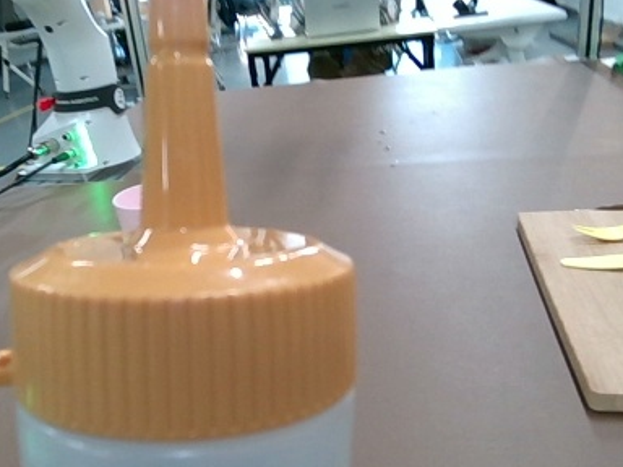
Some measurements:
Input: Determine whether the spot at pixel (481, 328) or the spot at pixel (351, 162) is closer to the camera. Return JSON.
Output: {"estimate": "spot at pixel (481, 328)"}
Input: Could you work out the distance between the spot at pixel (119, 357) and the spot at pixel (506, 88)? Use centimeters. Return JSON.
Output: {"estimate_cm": 144.2}
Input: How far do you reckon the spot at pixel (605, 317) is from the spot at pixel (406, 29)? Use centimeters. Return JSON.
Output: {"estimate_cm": 232.7}
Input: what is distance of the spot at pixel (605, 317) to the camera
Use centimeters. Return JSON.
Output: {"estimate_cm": 52.2}
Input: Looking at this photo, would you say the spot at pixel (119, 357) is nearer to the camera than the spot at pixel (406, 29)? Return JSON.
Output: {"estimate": true}
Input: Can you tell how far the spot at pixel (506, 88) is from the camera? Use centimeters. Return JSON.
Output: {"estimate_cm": 140.5}
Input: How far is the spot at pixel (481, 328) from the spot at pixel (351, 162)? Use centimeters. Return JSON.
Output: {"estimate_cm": 51.4}
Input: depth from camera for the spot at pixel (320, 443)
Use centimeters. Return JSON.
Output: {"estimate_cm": 8.7}
